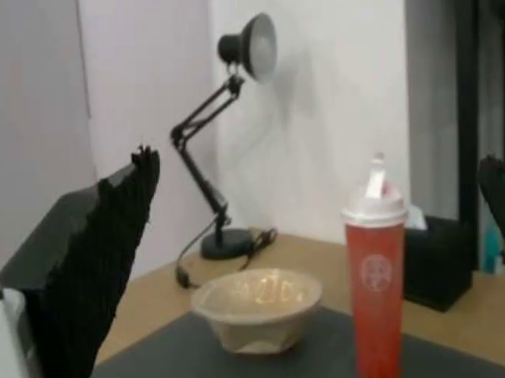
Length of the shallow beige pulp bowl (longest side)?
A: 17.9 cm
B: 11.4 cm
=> A: 17.9 cm
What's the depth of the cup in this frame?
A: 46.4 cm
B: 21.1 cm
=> A: 46.4 cm
